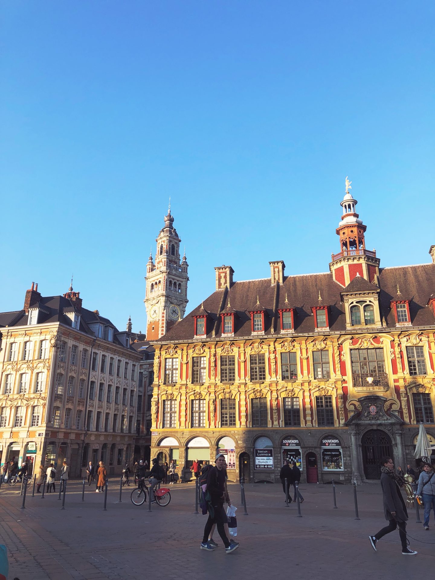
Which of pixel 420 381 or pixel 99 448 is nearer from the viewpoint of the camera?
pixel 420 381

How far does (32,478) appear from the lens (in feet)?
132

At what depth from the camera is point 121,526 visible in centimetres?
1330

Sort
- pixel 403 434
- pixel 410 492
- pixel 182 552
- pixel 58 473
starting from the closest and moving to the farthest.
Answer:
pixel 182 552, pixel 410 492, pixel 403 434, pixel 58 473

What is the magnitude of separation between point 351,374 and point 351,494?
12425 millimetres

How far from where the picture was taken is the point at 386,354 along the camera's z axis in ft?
122

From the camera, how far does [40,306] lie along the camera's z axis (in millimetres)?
47000

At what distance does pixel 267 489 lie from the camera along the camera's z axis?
30406 mm

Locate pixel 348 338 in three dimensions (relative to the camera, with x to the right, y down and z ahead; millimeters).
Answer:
(10501, 3872, 38125)

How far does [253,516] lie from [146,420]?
47447 mm

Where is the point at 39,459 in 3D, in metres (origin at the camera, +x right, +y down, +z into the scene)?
(-15.30, 14.54, 40.81)

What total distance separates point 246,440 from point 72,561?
3018cm

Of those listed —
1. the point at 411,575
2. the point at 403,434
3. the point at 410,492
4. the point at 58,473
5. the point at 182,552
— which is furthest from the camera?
the point at 58,473

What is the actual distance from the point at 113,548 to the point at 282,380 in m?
29.3

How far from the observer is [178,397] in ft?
133

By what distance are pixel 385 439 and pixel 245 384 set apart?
1141 cm

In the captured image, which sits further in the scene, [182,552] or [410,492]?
[410,492]

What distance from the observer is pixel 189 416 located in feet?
132

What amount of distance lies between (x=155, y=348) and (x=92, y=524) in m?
29.5

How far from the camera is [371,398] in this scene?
36.0m

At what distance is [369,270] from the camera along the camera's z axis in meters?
42.7

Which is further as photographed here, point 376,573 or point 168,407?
point 168,407

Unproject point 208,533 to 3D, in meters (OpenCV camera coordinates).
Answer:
(-0.20, 5.18, 10.10)
